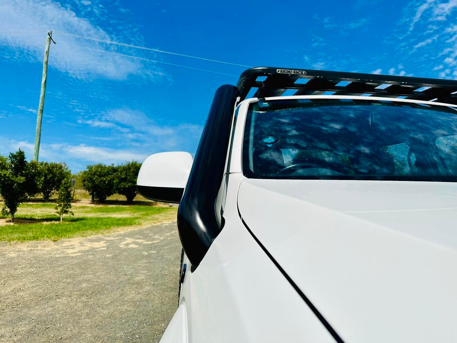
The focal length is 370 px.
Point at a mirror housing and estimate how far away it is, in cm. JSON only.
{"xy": [164, 176], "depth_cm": 150.6}
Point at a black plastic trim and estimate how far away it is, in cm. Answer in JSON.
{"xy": [206, 179], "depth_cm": 139.0}
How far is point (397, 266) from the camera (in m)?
1.19
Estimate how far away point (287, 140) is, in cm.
151.7
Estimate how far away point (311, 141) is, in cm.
150.2
